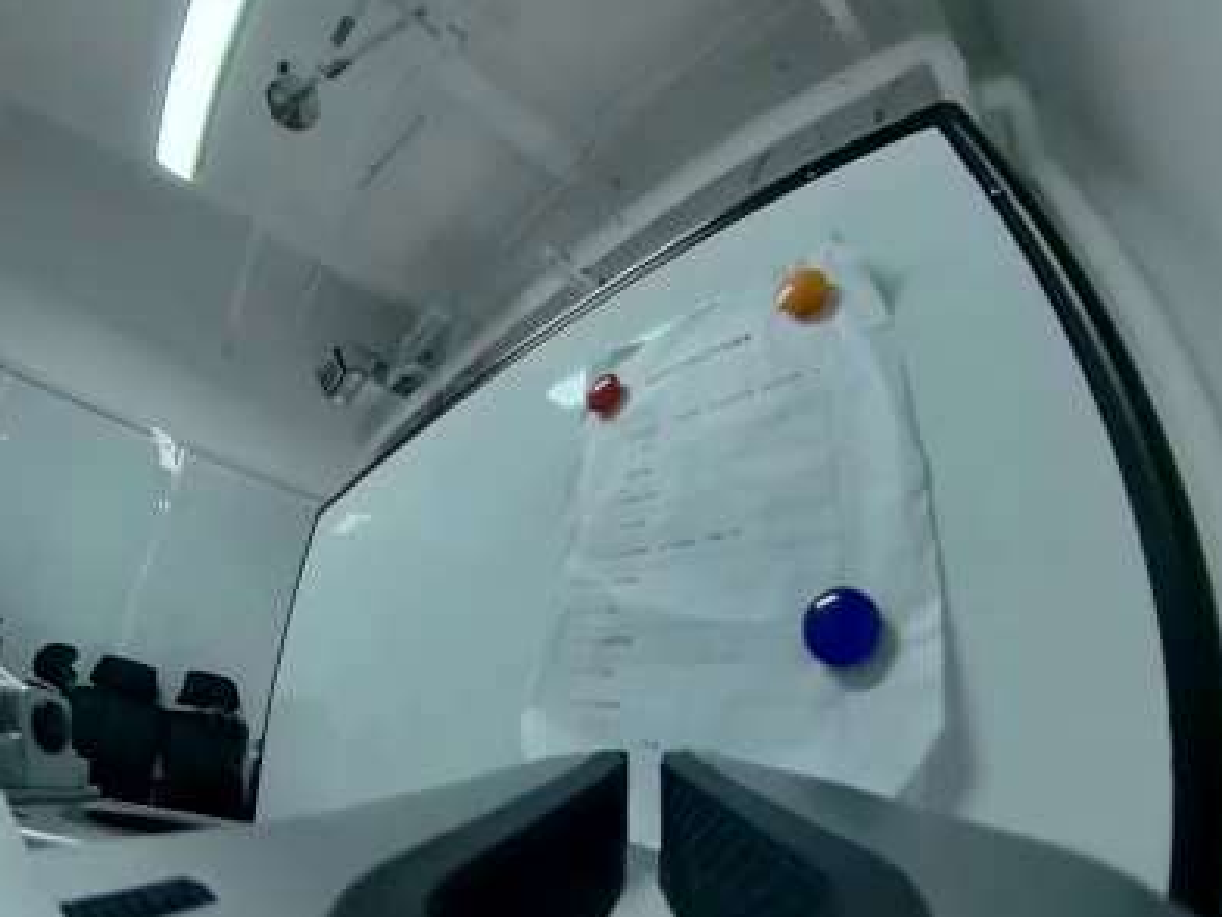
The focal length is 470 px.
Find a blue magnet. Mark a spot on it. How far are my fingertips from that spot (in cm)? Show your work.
Where the fingertips would meet: at (603, 751), depth ≈ 10.7 cm
Blue magnet: at (843, 634), depth ≈ 15.6 cm
Ahead = object depth − fingertip depth = 15.6 − 10.7 = 4.9 cm
Right of the fingertips ≈ 8.1 cm
Down from the fingertips ≈ -1.6 cm
Distance = √(ahead² + right² + down²) = √(4.9² + 8.1² + (-1.6)²) = 9.6 cm
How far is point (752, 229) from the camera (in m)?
0.280
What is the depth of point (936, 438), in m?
0.163
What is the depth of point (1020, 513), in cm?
13.5
